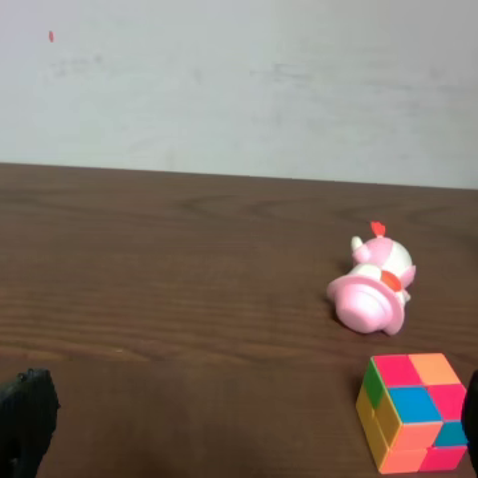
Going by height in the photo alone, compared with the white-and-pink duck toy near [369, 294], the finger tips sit lower.
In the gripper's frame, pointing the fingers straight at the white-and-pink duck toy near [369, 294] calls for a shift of 0.09 metres right and 0.12 metres down.
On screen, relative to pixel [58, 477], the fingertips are higher.
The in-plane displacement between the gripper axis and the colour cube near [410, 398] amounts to 0.09 metres right and 0.12 metres down.
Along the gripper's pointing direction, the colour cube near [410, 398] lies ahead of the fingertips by 0.11 metres.
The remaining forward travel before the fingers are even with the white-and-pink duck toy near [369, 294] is 0.22 metres.
